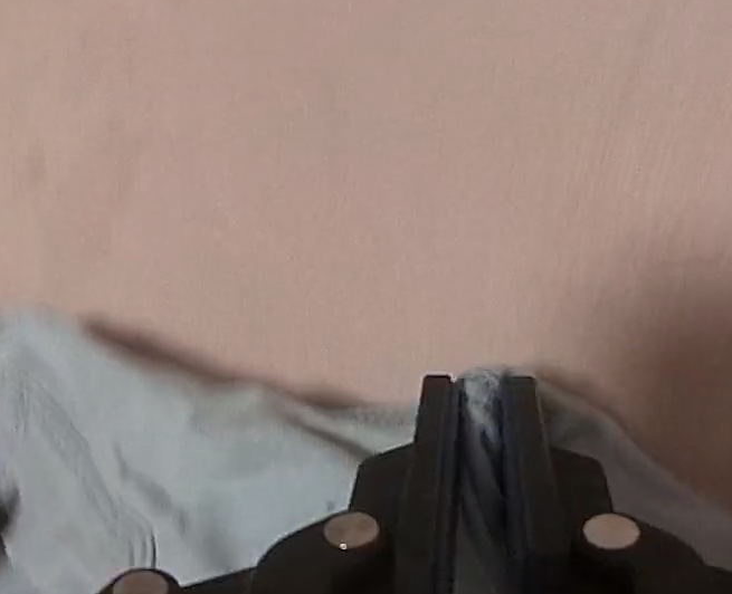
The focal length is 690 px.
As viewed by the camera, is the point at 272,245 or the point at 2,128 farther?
the point at 2,128

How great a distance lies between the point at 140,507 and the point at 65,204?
16.0cm

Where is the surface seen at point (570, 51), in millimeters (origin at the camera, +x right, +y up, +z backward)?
(54, 66, -169)

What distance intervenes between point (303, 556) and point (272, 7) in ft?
0.707

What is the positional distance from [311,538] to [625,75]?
13.8 cm

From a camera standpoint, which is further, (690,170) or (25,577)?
(25,577)

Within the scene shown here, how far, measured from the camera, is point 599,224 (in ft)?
0.504

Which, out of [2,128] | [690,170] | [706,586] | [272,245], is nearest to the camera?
[706,586]

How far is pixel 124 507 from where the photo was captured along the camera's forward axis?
0.561 ft

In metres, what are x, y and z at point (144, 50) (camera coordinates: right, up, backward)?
(-0.101, 0.105, -0.278)

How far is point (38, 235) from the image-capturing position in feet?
0.926

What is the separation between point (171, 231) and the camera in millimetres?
232

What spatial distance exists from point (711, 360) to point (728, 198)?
3.8 cm

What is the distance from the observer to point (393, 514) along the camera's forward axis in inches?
3.51

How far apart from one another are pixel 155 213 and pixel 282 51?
7.3 cm

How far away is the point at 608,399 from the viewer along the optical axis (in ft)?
0.468

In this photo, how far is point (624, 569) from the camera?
70 mm

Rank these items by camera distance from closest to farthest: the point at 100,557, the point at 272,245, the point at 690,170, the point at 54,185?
the point at 690,170 → the point at 100,557 → the point at 272,245 → the point at 54,185

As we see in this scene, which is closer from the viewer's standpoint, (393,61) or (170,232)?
(393,61)

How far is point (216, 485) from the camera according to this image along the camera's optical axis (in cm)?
15.4

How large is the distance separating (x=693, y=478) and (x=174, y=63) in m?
0.240

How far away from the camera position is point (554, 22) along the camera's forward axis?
17.5 cm

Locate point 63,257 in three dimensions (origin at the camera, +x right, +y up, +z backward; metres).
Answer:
(-0.127, 0.014, -0.266)
